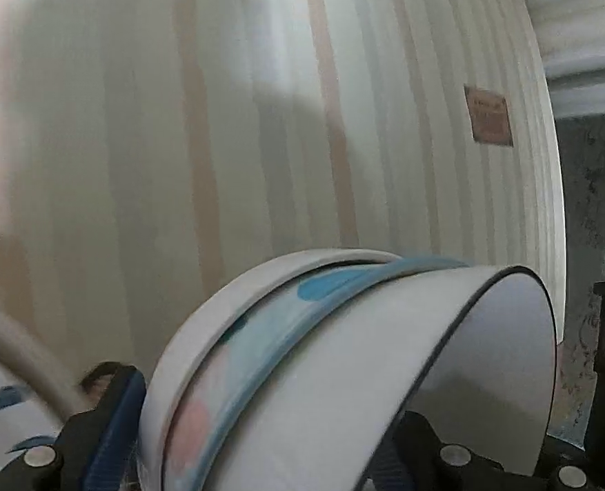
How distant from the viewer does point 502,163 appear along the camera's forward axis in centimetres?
36.0

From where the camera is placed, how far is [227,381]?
0.079 meters

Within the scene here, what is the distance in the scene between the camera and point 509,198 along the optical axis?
0.368 metres

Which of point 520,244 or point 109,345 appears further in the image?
point 520,244

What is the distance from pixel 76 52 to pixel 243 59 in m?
0.089

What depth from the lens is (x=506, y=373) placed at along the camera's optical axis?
0.117 metres

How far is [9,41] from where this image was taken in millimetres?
144

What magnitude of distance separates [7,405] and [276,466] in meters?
0.134

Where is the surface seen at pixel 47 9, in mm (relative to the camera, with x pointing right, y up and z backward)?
(-117, 116, -153)

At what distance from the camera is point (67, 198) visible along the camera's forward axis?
6.56 inches

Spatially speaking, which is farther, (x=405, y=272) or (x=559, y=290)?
(x=559, y=290)

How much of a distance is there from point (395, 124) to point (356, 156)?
45 millimetres

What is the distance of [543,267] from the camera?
1.373 feet

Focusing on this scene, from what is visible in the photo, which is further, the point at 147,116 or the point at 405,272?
the point at 147,116

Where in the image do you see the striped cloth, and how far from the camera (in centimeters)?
(173, 69), 19.1 centimeters

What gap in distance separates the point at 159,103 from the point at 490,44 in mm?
334

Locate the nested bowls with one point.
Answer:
(345,414)

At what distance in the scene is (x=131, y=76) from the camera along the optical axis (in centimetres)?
18.0

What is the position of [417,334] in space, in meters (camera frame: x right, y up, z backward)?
(0.019, -0.015, -0.068)
